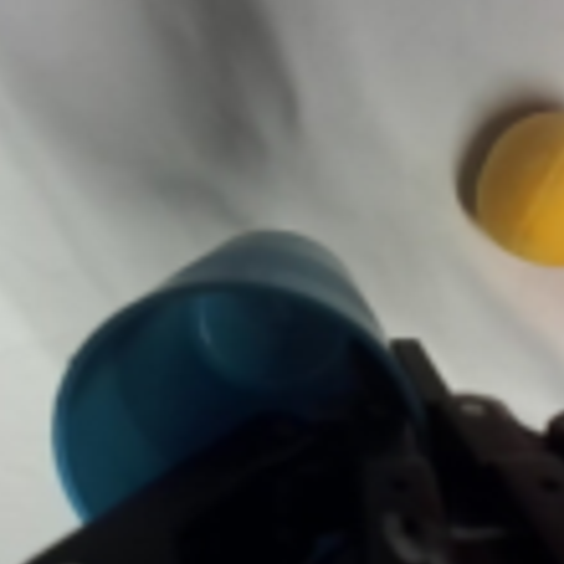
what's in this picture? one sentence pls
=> A blurry wrist-camera view of a blue cup by the dark gripper, with a round yellow object at the right edge, over a whitish surface.
How far is the blue cup at pixel (212, 381) from me, looking through this camera in metres?
=> 0.189 m
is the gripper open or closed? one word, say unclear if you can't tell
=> Unclear
